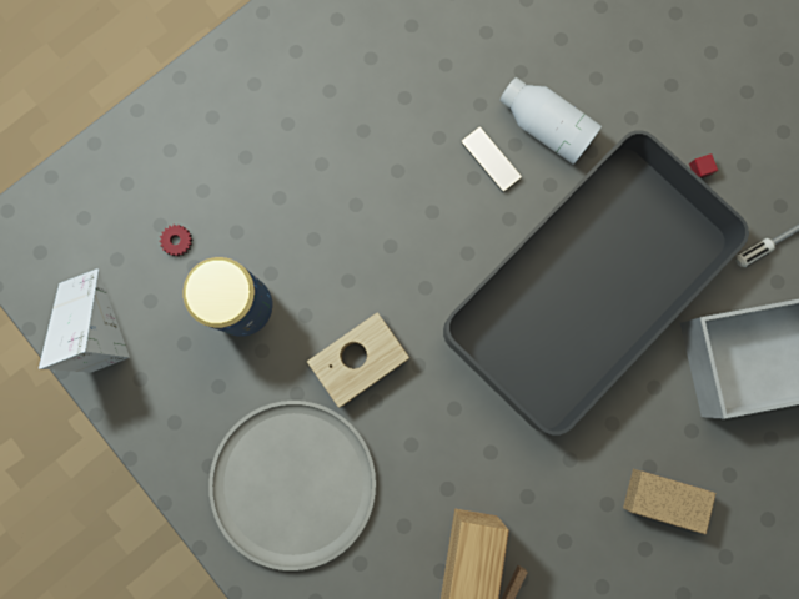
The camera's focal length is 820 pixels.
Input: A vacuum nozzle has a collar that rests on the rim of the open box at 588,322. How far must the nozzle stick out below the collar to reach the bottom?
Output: 5.3 centimeters.
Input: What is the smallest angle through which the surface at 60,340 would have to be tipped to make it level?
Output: 51 degrees.
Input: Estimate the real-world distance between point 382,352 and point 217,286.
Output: 18.4 centimeters.
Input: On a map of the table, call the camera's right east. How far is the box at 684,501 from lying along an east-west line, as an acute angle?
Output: 16 degrees.
